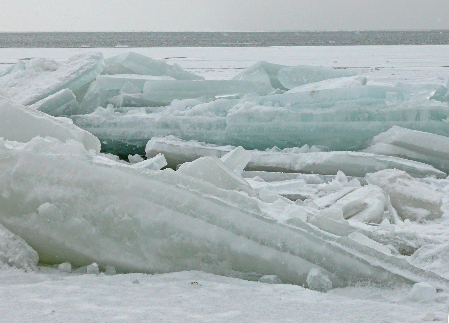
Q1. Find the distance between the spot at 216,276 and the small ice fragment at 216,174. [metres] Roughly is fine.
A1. 0.9 metres

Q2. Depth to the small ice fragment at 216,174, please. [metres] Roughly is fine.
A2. 5.0 metres

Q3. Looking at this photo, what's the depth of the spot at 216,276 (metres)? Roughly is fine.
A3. 4.4 metres

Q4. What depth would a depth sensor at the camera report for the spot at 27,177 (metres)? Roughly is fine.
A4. 4.6 metres

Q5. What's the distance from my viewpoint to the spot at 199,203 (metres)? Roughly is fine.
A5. 4.5 metres

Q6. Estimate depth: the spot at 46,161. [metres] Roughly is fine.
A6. 4.6 metres

